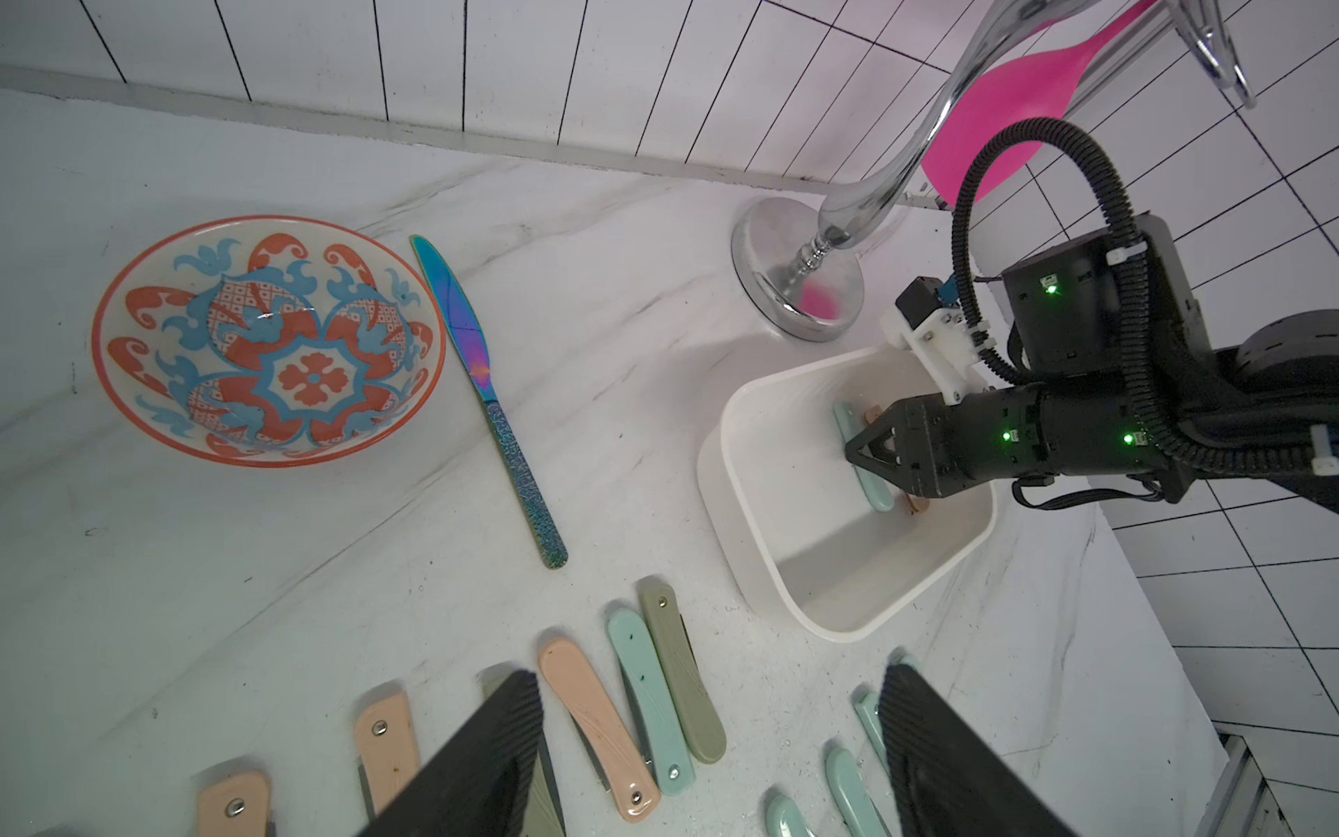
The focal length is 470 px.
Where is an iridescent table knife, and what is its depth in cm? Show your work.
Pixel: (486, 392)
Opposite edges: (428, 242), (562, 566)
Apparent size = √((562 − 428)² + (566 − 242)²) = 351 px
True size ≈ 22.0 cm
Distance = focal length × true size / apparent size = 470 × 22.0 / 351 = 29.5 cm
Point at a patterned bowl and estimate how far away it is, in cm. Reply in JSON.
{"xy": [266, 340], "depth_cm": 24.6}
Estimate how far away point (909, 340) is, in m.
0.362
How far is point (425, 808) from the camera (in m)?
0.060
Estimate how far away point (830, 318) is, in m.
0.449
